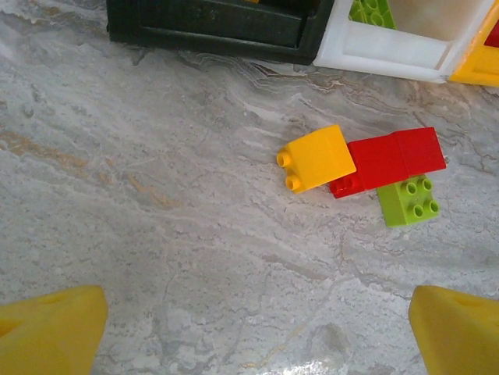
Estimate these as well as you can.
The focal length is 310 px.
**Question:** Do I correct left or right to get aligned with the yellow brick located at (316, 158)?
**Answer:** Right

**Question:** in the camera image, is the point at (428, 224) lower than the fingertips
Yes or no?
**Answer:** No

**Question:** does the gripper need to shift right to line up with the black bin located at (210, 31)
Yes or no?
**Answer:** No

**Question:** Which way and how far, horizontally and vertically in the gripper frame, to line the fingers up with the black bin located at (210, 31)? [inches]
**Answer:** Left: 1.0 inches / up: 3.0 inches

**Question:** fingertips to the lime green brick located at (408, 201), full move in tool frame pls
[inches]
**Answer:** Right: 4.2 inches / down: 1.1 inches / forward: 4.7 inches

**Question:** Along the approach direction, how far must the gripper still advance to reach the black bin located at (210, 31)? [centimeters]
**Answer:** 11.9 centimeters

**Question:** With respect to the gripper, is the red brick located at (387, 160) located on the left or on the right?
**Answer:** Right

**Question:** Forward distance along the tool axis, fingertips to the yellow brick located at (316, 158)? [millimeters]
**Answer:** 100 millimeters

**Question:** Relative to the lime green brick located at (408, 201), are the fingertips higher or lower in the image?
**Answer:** Lower

